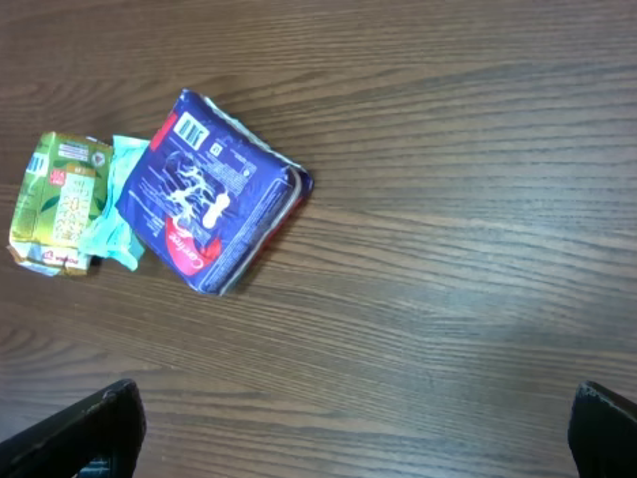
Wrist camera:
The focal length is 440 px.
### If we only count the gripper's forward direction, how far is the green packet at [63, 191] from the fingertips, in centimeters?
32.8 cm in the pointing direction.

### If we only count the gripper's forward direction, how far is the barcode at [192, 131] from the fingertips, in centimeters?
28.7 cm in the pointing direction.

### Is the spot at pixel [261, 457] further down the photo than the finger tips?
Yes.

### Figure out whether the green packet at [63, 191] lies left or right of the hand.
Left, judging by the image.

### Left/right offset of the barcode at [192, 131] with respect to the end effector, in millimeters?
From here, 132 mm left.

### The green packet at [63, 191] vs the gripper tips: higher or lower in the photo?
In the photo, the green packet at [63, 191] appears higher than the gripper tips.

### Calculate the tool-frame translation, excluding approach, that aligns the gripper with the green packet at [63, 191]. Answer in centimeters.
Shift 28.1 cm left and 5.8 cm down.

